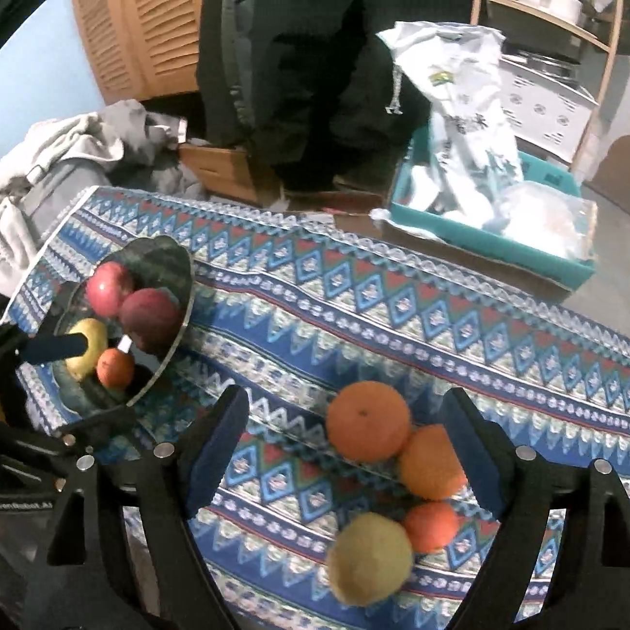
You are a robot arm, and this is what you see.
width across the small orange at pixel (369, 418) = 6.5 cm
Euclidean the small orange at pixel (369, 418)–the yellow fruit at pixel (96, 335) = 32.5 cm
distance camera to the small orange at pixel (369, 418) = 21.0 cm
